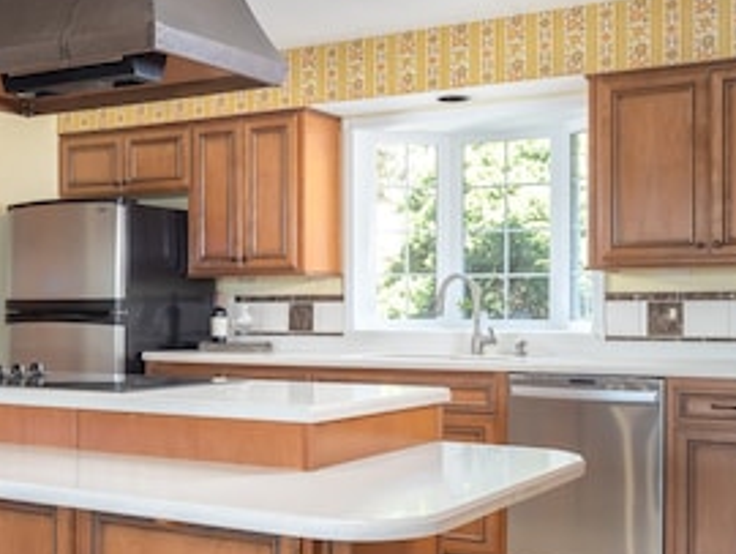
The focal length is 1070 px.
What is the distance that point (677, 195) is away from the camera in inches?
172

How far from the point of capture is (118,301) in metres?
5.19

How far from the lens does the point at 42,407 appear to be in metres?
2.93

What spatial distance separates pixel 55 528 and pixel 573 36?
310 cm

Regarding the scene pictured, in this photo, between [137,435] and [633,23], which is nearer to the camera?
[137,435]

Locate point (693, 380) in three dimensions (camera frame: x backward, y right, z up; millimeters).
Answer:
(-4000, 1211, -388)

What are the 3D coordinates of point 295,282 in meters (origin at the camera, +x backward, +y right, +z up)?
(-5.70, -0.39, -0.03)

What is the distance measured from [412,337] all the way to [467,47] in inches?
56.1

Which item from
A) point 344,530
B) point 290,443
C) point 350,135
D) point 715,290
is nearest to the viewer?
point 344,530

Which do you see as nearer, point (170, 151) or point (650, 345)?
point (650, 345)

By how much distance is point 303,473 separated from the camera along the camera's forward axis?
2.47 metres

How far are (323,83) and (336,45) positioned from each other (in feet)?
0.65

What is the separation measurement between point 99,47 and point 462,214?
283 centimetres

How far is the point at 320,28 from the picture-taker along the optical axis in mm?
5084

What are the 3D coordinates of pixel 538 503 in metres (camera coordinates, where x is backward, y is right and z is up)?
(-4.24, 0.68, -0.90)

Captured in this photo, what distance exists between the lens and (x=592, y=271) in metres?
4.73

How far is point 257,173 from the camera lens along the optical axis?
5.34 metres

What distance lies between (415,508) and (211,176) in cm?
370

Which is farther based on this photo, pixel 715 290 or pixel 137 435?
pixel 715 290

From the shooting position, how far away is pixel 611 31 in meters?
4.60

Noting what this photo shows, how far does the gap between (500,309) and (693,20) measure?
62.2 inches

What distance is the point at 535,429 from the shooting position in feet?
14.1

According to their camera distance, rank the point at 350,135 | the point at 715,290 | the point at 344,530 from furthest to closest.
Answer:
the point at 350,135, the point at 715,290, the point at 344,530
